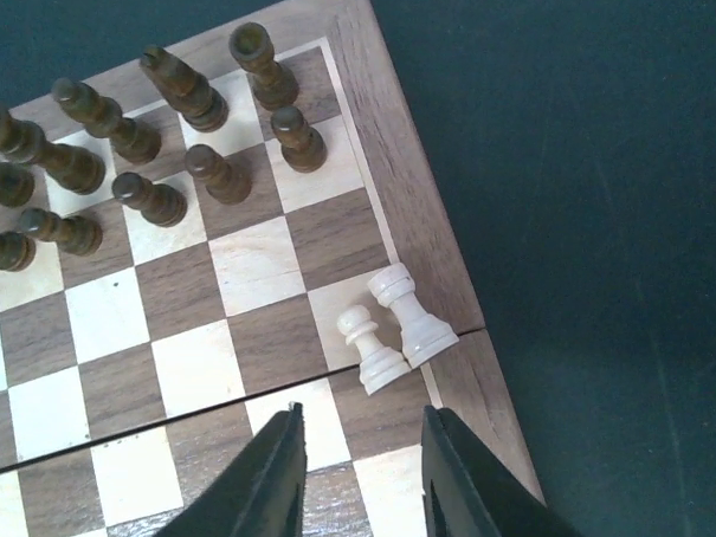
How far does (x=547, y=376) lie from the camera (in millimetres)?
170

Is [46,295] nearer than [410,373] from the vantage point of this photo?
No

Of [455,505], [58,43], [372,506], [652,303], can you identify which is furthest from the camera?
[58,43]

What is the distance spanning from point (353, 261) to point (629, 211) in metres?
0.11

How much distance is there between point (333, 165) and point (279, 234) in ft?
0.10

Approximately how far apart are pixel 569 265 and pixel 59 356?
0.20 meters

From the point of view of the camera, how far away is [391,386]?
0.501ft

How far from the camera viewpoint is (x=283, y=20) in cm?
18.0

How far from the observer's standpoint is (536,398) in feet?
0.56

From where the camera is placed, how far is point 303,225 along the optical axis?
0.17 m

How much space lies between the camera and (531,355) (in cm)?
17.2

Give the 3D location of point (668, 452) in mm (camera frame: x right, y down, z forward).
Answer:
(108, 64, 161)

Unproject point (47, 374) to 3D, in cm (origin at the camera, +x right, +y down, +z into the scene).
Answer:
(-11.7, 4.0, 17.1)

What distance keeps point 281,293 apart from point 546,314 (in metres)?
0.10

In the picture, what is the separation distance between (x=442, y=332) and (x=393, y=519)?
0.206 ft

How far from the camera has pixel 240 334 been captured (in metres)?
0.16

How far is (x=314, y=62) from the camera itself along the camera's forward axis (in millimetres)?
175

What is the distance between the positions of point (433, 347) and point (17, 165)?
17.8 cm

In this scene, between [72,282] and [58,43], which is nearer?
[72,282]

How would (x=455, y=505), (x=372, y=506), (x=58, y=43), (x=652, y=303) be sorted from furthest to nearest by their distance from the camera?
(x=58, y=43), (x=652, y=303), (x=372, y=506), (x=455, y=505)

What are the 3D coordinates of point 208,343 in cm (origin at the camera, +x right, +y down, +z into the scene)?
(-5.3, 2.7, 16.4)

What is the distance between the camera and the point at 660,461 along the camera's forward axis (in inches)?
6.33
